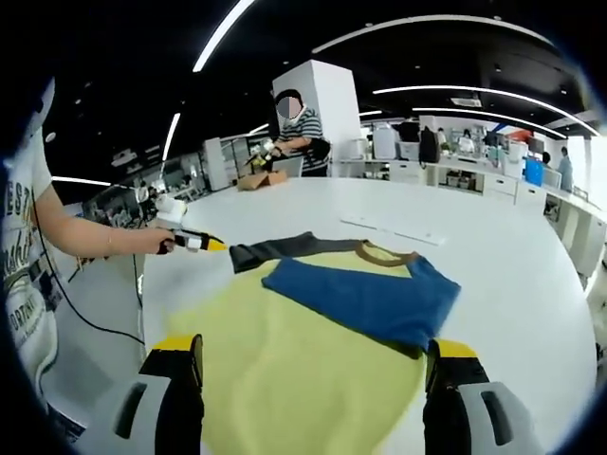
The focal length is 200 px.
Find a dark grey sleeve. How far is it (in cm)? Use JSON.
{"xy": [248, 256], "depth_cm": 43.8}
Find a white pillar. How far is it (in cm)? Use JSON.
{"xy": [325, 85], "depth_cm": 243.4}
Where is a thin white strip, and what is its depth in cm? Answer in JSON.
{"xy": [415, 109], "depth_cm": 438.6}
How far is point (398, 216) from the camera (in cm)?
54.7
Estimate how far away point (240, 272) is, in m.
0.393
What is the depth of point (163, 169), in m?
4.034
